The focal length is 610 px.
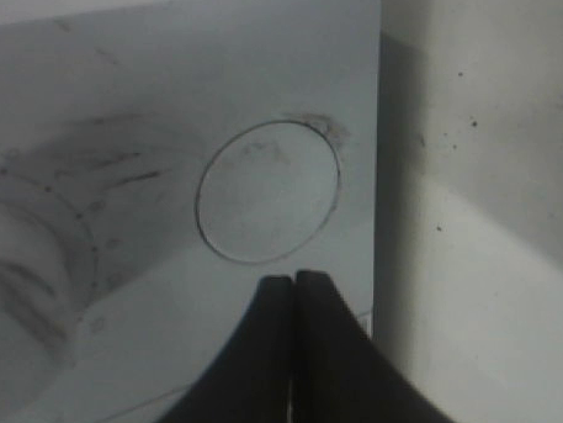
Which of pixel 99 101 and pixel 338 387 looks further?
pixel 99 101

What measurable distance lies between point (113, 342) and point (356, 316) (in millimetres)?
66

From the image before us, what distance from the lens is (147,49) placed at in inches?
4.41

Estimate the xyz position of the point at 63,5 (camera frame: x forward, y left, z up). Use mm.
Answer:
(108, 39, 37)

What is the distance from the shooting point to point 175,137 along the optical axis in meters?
0.122

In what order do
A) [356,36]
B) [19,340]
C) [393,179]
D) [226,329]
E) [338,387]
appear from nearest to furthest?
[338,387] → [19,340] → [356,36] → [226,329] → [393,179]

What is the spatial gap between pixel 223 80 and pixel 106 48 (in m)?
0.023

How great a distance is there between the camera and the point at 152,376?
0.149m

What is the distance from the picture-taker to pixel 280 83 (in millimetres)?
127

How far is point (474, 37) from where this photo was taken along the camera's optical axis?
0.425 ft

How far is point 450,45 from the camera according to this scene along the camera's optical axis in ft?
0.452

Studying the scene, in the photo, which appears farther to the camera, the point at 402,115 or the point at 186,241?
the point at 402,115

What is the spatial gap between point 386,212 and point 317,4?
0.080 metres

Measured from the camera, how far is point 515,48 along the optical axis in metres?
0.120

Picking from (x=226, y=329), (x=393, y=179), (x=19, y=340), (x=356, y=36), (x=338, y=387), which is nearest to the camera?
(x=338, y=387)

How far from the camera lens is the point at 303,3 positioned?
0.122 m

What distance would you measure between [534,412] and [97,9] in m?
0.129

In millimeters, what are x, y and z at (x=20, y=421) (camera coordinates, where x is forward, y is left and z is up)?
(139, 56, -45)

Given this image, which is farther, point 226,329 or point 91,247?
point 226,329

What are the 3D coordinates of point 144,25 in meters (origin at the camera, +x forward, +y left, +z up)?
(0.110, 0.025, 0.034)

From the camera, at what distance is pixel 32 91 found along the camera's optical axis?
107mm

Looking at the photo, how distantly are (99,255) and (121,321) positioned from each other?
1.8 cm
